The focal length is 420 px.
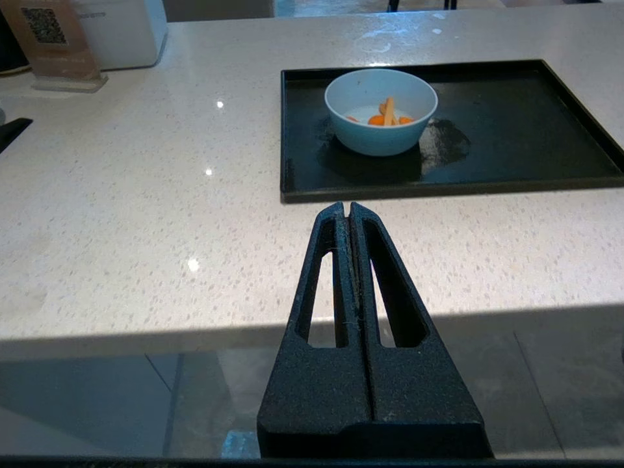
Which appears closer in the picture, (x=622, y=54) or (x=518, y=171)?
(x=518, y=171)

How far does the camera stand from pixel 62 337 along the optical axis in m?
0.332

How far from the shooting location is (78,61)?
1.839ft

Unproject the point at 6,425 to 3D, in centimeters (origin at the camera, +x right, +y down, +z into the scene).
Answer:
(-32.4, 20.3, 44.0)

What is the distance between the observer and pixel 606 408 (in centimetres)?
106.4

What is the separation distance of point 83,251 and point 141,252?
0.055 metres

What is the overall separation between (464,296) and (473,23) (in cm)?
56.0

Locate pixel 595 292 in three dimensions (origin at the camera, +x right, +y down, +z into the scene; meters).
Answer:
(0.234, 0.048, 0.349)

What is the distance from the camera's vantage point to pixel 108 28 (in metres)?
0.561

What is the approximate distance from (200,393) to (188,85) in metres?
0.826

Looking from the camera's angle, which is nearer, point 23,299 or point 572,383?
point 23,299

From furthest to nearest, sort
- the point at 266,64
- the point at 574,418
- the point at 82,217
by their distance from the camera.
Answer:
the point at 574,418 > the point at 266,64 > the point at 82,217

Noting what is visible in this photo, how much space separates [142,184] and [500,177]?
378 mm

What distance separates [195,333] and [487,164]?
0.346 metres

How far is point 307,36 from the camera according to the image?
68.6cm

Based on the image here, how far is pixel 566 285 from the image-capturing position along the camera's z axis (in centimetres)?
35.5

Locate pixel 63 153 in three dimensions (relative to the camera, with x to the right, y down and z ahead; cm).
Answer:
(-29.0, -9.3, 49.0)

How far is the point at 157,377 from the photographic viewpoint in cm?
86.5

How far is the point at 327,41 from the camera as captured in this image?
67.4 centimetres

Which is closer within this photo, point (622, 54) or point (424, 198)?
point (424, 198)

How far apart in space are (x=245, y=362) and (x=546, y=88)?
95.4cm

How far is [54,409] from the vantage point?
1.692 feet

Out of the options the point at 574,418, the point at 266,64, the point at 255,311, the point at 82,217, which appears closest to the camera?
the point at 255,311
